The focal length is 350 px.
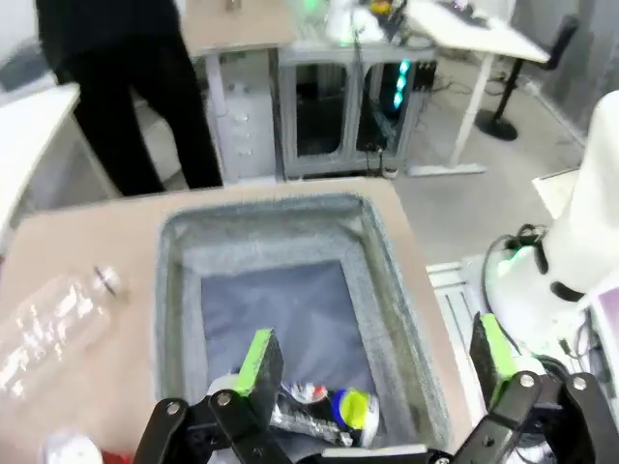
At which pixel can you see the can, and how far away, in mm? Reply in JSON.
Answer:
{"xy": [319, 410], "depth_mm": 260}

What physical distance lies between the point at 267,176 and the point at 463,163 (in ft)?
3.420

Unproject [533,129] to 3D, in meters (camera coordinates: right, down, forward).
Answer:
(1.594, -0.774, 2.061)

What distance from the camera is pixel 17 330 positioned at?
31.8cm

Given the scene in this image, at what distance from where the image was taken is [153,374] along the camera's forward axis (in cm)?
23.4

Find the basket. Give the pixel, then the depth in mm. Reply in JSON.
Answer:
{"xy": [377, 250], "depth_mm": 350}

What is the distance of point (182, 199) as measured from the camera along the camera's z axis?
0.461 m

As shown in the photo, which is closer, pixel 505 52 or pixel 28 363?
pixel 28 363

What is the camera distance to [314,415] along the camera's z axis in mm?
256

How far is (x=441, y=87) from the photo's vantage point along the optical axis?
7.392 feet

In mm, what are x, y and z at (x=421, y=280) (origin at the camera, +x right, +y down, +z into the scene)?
(133, 52, 402)

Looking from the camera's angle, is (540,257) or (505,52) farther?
(505,52)

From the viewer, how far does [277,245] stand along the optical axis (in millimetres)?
396

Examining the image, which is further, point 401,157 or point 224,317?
point 401,157

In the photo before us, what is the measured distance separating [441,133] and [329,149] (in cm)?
77.2

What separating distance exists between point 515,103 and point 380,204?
251.2 cm

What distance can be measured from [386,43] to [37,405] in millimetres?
1370

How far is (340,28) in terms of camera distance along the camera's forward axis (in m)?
1.116

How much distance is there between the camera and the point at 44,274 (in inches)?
14.72
